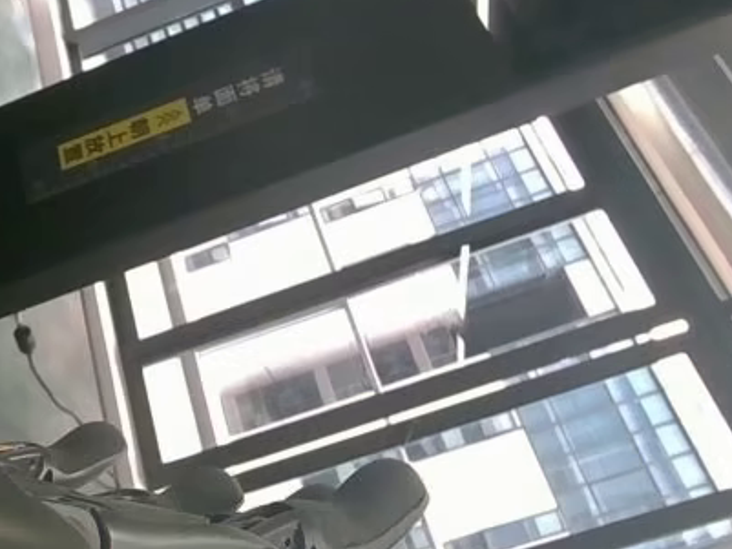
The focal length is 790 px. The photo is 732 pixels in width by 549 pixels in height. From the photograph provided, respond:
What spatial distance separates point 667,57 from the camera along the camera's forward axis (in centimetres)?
49.9

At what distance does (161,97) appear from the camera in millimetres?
491

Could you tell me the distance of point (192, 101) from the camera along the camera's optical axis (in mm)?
488

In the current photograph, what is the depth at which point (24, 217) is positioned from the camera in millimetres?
467

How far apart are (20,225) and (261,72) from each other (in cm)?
18.0

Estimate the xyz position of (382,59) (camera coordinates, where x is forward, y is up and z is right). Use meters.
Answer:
(0.487, 0.130, 0.008)

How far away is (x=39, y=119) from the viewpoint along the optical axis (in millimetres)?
495

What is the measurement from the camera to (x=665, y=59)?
49.9 cm

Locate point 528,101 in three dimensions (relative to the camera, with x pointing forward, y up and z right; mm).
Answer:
(482, 100, 90)

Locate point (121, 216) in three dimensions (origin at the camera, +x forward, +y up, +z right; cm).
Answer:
(46.1, 3.6, -14.8)

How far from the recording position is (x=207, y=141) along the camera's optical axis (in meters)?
0.475

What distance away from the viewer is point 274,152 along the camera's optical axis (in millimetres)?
469

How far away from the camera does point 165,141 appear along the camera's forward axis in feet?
1.567
